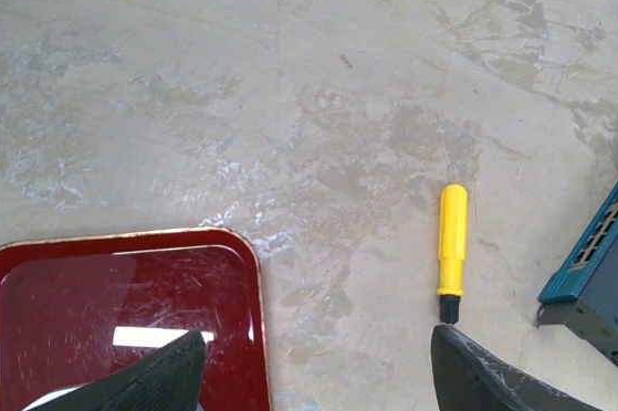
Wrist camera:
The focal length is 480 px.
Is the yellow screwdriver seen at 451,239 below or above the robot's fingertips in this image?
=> above
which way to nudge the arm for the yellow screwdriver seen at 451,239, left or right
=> right
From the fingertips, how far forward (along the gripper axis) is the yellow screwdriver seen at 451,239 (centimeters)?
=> 15.1 cm
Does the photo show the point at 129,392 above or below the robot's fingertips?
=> below
